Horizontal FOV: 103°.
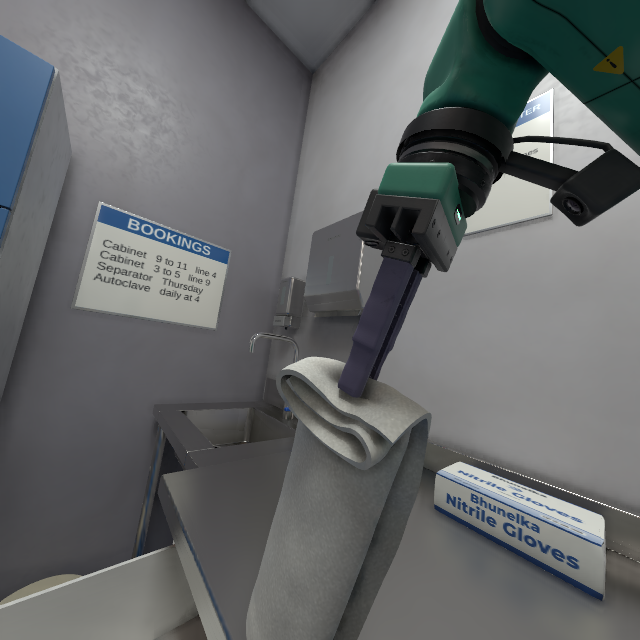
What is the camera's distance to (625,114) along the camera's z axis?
0.398 ft

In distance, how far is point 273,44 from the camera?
1.411 meters

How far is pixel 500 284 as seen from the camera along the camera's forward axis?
621mm

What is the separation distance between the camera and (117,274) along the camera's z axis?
943mm

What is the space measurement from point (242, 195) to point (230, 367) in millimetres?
868

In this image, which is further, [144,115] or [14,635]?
[144,115]

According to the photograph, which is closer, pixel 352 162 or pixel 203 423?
pixel 203 423

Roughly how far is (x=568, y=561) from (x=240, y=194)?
60.15 inches

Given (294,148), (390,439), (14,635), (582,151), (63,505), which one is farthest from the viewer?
(294,148)

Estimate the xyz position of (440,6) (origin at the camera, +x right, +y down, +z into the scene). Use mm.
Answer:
(444, -1154, 925)

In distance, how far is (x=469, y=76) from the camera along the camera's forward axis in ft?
0.454

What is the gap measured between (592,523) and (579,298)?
393mm

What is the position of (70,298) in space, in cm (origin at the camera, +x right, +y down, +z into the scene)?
(-85.7, -7.4, 86.3)

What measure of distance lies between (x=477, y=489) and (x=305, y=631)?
0.395m

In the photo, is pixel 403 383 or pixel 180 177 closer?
pixel 403 383

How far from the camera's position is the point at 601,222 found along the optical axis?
509mm

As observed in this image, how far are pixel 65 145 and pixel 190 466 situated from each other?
1.019 m

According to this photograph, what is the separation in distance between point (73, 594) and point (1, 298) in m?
0.624

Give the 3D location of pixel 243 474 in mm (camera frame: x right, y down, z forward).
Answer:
(-154, 311, 506)

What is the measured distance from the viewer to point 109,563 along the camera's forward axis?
921 millimetres

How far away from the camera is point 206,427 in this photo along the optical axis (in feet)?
3.291

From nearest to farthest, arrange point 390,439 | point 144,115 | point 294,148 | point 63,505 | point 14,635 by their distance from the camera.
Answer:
point 390,439 < point 14,635 < point 63,505 < point 144,115 < point 294,148

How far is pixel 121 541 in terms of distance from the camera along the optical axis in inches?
37.18
